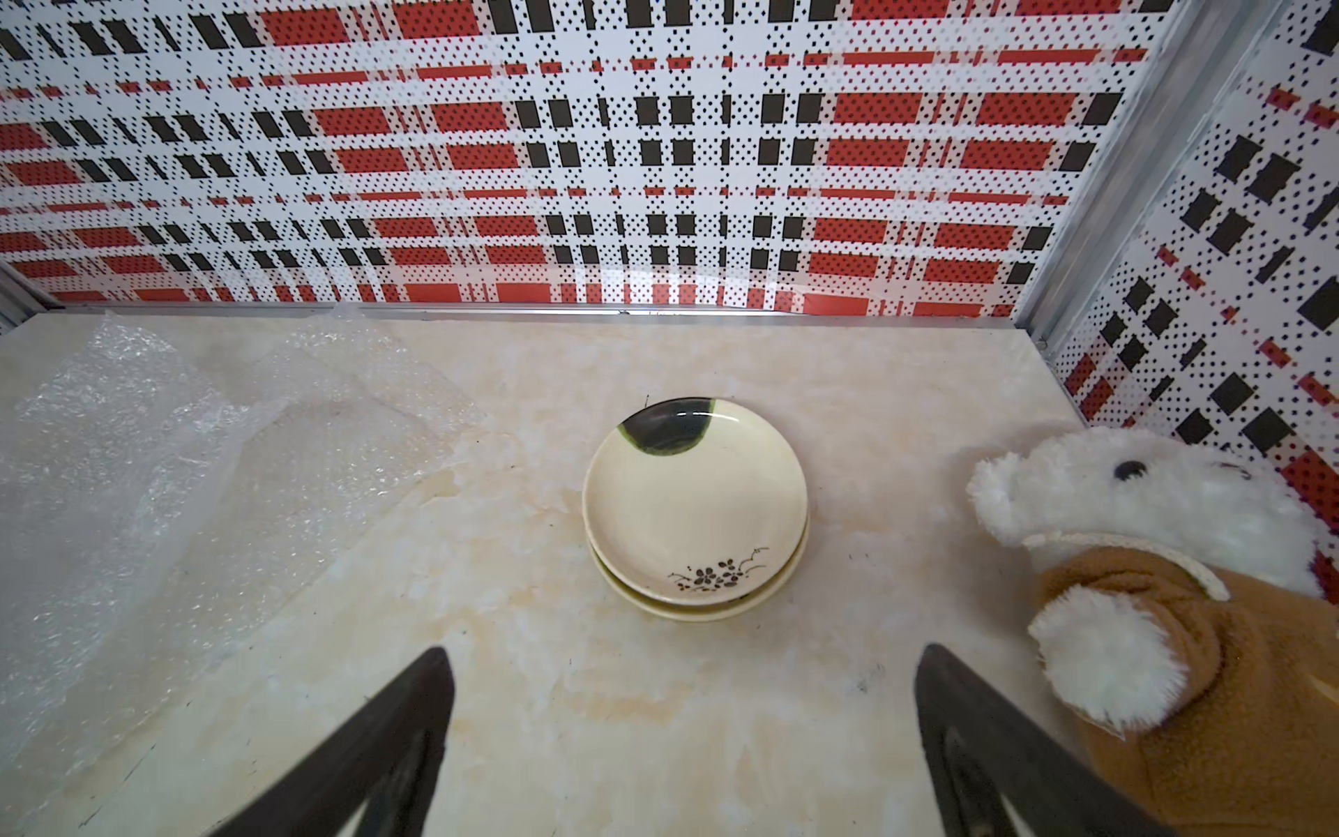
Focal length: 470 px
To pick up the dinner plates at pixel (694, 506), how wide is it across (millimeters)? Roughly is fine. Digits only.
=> 154
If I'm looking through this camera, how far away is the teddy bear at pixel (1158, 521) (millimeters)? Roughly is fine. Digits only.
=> 224
